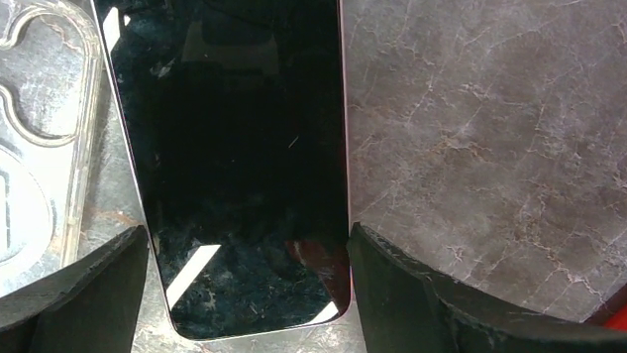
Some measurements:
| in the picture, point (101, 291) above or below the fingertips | below |
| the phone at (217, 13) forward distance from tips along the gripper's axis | 3.9 cm |
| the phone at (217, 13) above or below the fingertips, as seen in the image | above |
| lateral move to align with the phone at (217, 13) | left 0.9 cm |
